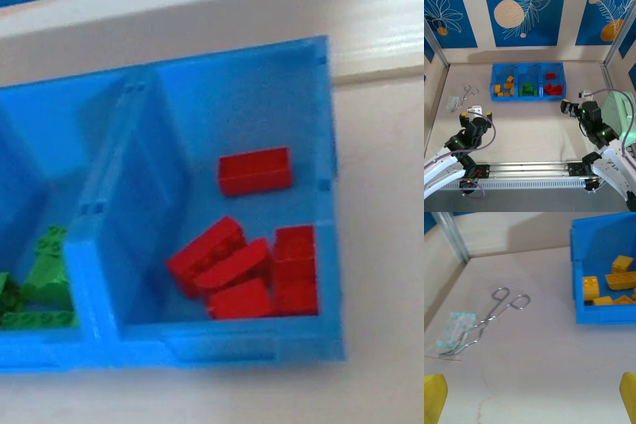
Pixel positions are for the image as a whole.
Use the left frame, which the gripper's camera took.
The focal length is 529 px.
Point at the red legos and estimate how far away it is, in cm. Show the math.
Position in the image: (247, 270)
Edge pixels: (203, 273), (270, 259)
Size in the image = sqrt((270 - 203)**2 + (273 - 259)**2) = 68 px
Actual size ~ 4.9 cm
Depth = focal length * actual size / size in the image = 529 * 4.9 / 68 = 38.1 cm
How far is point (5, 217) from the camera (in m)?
0.465
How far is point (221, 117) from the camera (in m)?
0.446
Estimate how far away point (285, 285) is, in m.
0.374
